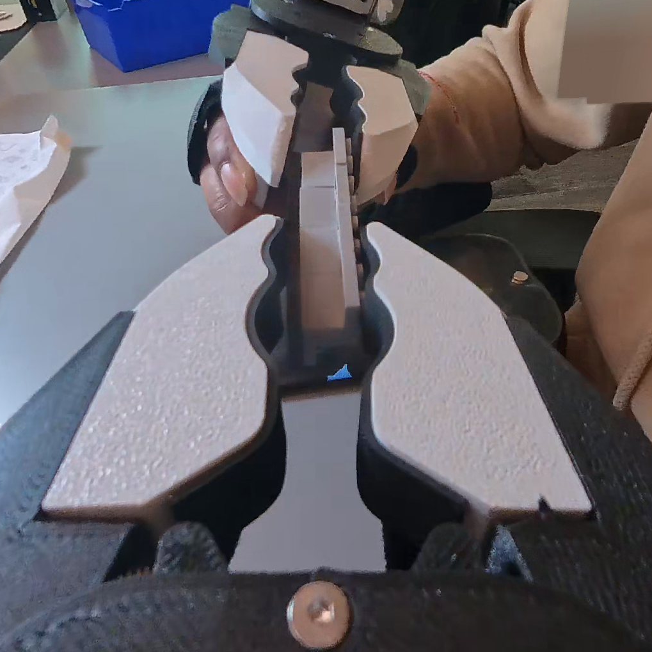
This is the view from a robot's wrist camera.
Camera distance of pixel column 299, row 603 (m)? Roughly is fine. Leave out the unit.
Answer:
0.06
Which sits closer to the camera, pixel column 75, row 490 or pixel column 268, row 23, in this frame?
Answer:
pixel column 75, row 490
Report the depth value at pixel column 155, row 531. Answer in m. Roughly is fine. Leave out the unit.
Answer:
0.07
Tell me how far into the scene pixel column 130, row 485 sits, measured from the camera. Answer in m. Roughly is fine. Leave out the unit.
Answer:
0.07
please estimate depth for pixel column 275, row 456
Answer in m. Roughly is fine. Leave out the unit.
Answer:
0.08
